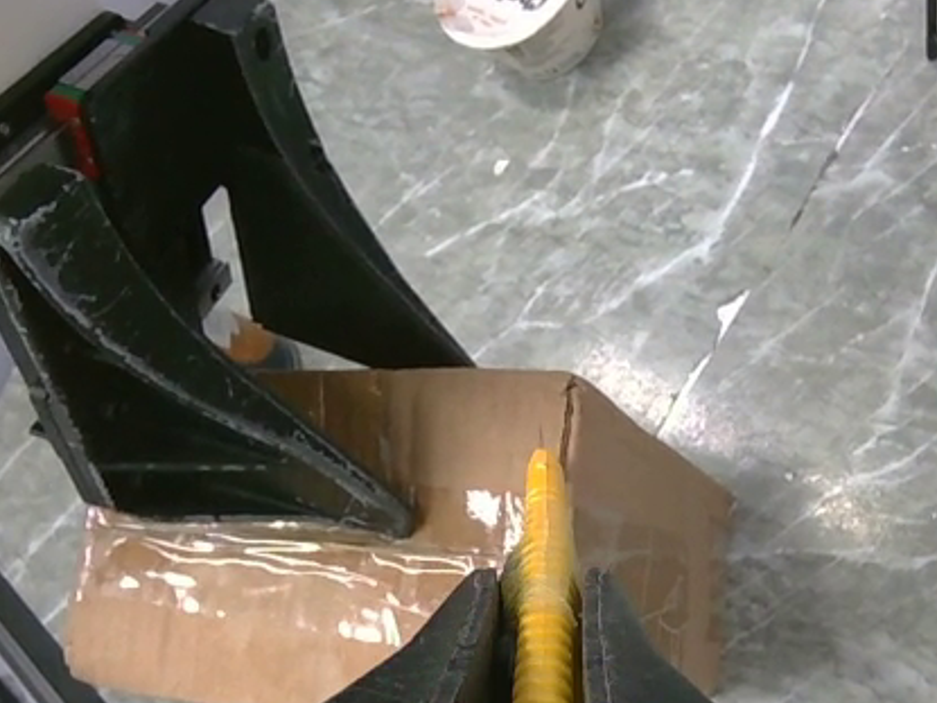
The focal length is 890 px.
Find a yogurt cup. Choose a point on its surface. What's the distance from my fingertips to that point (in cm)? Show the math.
Where the fingertips would meet: pixel (540, 593), depth ≈ 14.9 cm
Yogurt cup: pixel (522, 3), depth ≈ 47.5 cm
Forward = object depth - fingertip depth = 47.5 - 14.9 = 32.6 cm
Right of the fingertips ≈ -2.1 cm
Down from the fingertips ≈ -27.6 cm
Straight-line distance = sqrt(forward^2 + right^2 + down^2) = sqrt(32.6^2 + (-2.1)^2 + (-27.6)^2) = 42.8 cm
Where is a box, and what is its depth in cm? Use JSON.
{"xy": [263, 618], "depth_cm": 25.6}
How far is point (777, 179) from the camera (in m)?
0.451
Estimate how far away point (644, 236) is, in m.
0.478
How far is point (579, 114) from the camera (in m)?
0.511
